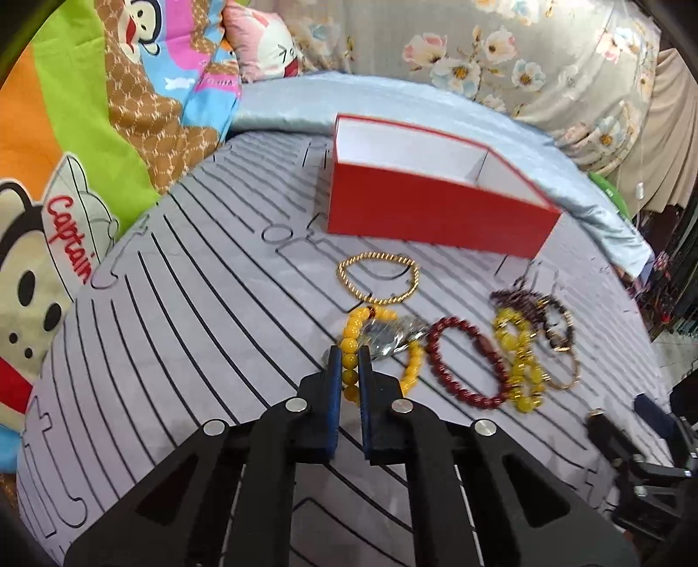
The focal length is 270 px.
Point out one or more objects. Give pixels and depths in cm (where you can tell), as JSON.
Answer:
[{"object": "gold twisted bracelet", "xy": [378, 278]}, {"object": "yellow bead bracelet", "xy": [350, 332]}, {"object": "open red box", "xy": [436, 217], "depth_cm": 20.8}, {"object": "silver watch", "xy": [393, 338], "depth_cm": 15.2}]

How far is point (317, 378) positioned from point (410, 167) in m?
0.337

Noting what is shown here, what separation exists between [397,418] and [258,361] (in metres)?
0.094

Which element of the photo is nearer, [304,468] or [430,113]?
[304,468]

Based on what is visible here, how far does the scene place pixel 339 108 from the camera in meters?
0.425

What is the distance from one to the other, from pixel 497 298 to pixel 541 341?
5.4 cm

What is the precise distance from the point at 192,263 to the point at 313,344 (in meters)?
0.112

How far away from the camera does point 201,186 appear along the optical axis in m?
0.249

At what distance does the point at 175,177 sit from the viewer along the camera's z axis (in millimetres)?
308

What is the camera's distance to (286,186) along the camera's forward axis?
0.872 ft

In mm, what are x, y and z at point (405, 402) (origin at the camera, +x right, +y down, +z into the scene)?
(18, 38, 79)

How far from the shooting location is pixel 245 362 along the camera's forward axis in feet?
0.452

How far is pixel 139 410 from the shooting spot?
0.102 metres

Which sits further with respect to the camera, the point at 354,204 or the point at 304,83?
the point at 304,83

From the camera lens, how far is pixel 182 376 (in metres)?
0.123

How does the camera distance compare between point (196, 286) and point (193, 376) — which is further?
point (196, 286)

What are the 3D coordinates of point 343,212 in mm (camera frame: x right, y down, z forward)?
(-5, -56, 204)

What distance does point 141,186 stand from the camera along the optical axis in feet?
0.775
